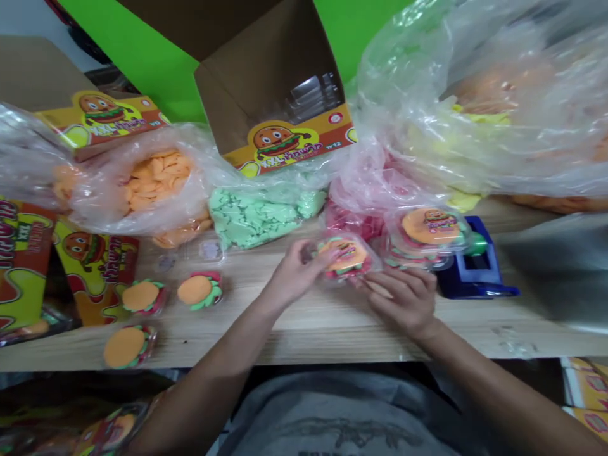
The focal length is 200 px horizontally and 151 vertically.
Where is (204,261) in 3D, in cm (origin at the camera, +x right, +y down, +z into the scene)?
(-19.9, 8.8, 38.3)

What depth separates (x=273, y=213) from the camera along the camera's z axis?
1.193ft

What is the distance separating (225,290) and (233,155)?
29.7cm

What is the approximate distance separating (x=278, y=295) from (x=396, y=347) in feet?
0.702

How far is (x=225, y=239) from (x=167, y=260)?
136mm

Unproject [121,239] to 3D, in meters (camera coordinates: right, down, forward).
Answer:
(-0.371, 0.033, 0.378)

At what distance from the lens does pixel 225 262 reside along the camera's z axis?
14.92 inches

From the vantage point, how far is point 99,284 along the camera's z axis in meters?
0.307

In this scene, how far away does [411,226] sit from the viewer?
0.799 ft

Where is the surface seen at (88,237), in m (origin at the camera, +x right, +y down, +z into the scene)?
(-0.370, 0.022, 0.314)

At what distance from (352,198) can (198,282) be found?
30.6 centimetres

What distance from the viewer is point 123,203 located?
1.315ft

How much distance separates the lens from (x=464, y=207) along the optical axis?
15.02 inches

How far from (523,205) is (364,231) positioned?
11.88 inches

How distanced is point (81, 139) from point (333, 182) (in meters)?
0.456

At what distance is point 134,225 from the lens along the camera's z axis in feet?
0.978

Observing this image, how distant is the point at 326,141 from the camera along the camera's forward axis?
0.909 ft

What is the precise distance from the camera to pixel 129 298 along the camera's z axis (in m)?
0.320
